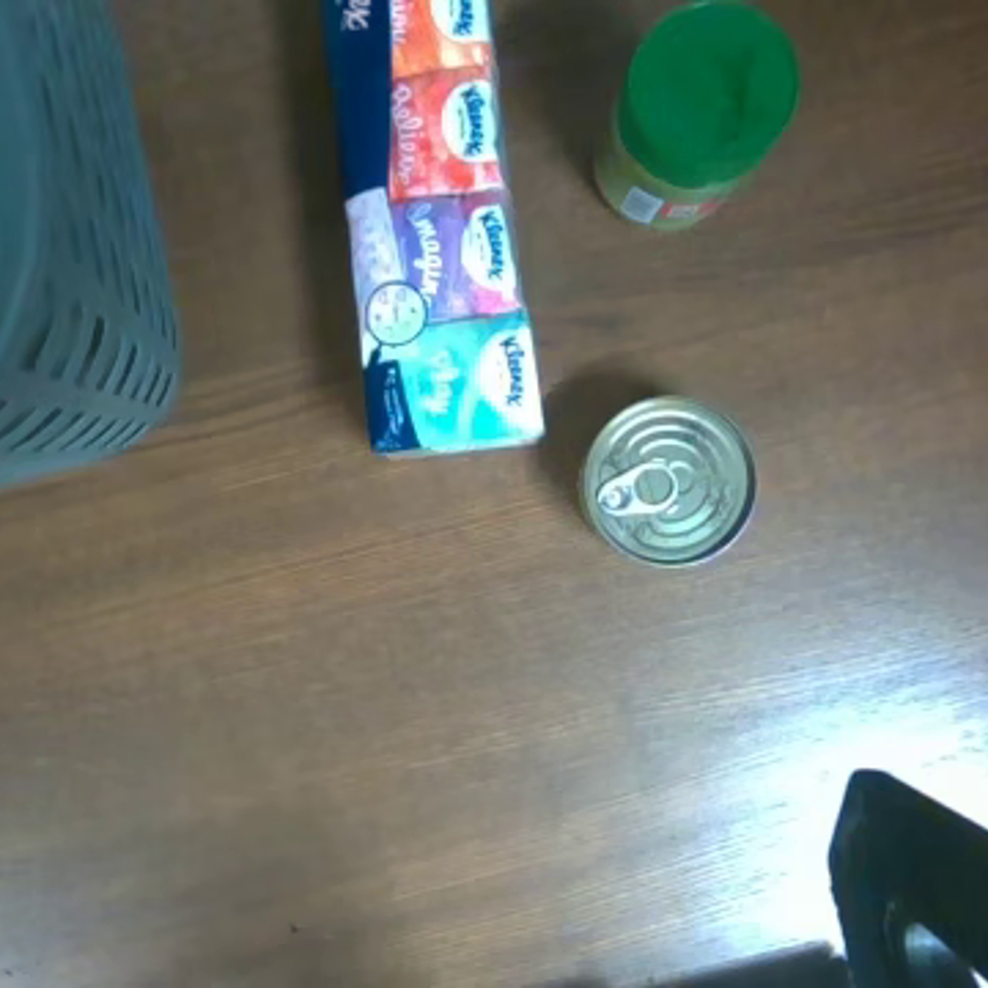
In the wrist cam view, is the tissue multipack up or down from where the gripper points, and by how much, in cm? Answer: up: 1.8 centimeters
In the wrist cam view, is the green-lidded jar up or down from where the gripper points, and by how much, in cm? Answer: up: 6.6 centimeters
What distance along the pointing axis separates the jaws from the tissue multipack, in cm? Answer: 32.1 centimeters
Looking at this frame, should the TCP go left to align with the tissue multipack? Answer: no
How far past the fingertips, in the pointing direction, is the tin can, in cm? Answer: 29.1 centimeters
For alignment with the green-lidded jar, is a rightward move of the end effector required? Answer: yes
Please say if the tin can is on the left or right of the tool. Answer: right
